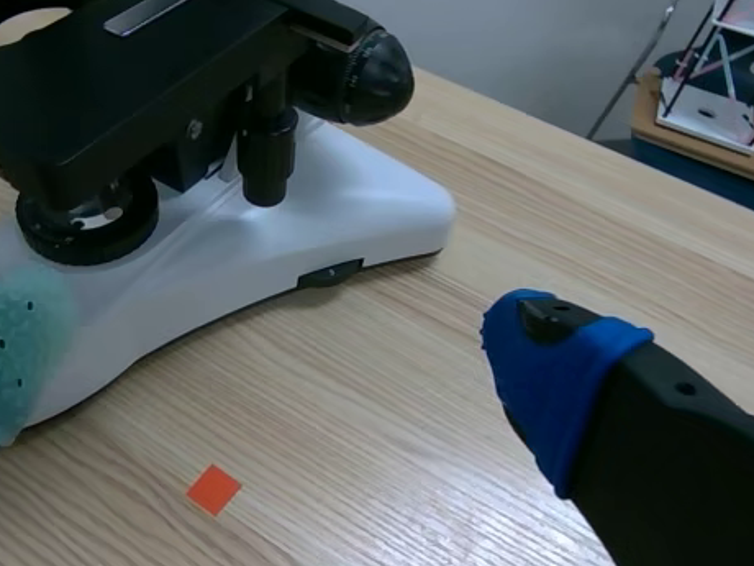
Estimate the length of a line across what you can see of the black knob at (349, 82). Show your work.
True span ≈ 5.9 cm
Opposite edges: (293, 97), (412, 67)
Span in the image = √((412 − 293)² + (97 − 67)²) = 123 px
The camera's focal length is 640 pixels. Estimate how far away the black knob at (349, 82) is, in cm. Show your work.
Distance = focal length × true span ÷ span in the image = 640 × 5.9 ÷ 123 = 30.7 cm
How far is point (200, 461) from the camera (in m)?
0.322
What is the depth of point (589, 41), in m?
1.346
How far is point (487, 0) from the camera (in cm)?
129.9
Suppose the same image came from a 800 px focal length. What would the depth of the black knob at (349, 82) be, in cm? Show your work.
Distance = focal length × true span ÷ span in the image = 800 × 5.9 ÷ 123 = 38.4 cm
